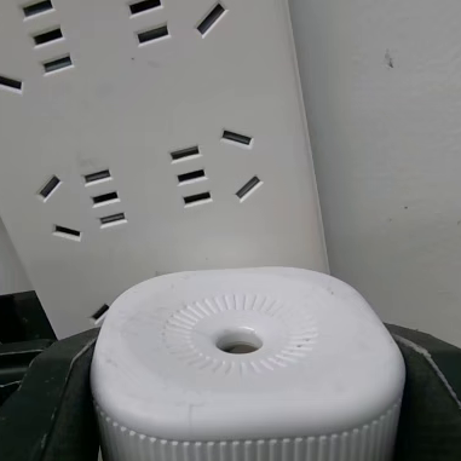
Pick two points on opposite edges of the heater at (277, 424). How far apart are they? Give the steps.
Actual size: about 4.7 cm
Edges: (99, 424), (397, 424)
Size in the image = 397 - 99 = 298 px
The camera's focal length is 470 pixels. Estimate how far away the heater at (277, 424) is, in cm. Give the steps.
Depth = focal length * actual size / size in the image = 470 * 4.7 / 298 = 7.4 cm
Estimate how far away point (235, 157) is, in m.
0.106
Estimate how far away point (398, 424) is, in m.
0.082
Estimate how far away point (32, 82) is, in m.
0.099
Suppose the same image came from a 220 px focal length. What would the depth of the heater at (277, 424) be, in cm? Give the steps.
Depth = focal length * actual size / size in the image = 220 * 4.7 / 298 = 3.5 cm
